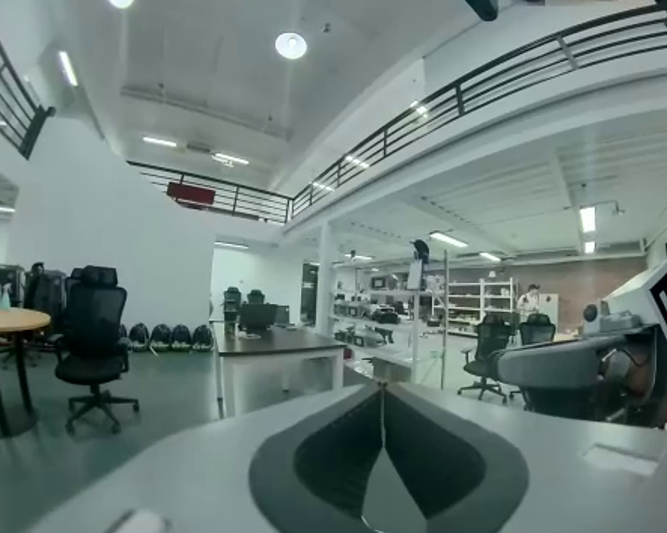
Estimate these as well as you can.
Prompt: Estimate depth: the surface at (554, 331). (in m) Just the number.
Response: 2.029

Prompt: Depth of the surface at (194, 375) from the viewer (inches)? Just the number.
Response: 98.7

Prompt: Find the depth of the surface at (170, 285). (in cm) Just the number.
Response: 357.7

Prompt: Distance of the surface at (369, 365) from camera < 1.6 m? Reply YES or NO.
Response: NO

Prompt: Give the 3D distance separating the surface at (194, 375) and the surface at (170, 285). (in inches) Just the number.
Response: 70.4

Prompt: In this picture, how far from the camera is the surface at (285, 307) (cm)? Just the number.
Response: 617.1

